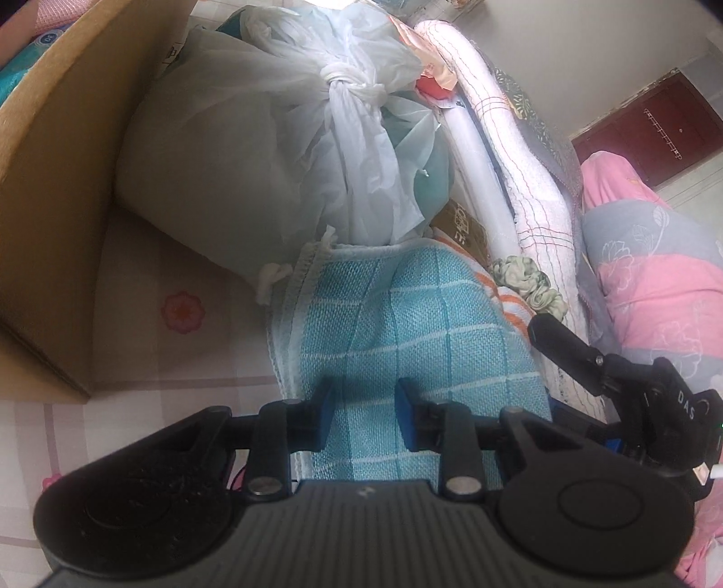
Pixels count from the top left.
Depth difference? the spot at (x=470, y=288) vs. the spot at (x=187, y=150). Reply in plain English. The spot at (x=470, y=288) sits 0.037m further back.
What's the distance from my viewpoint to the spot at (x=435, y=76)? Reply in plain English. I'd estimate 0.414m.
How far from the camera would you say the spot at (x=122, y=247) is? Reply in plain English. About 0.133m.
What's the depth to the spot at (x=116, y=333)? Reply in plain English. The spot at (x=116, y=333) sits about 0.120m away.
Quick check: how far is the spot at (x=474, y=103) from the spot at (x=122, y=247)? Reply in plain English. About 0.503m apart.
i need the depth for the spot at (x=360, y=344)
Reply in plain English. Maybe 0.140m.
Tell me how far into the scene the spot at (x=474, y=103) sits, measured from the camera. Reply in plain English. Approximately 0.431m.
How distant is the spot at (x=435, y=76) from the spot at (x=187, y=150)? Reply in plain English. About 0.451m apart.
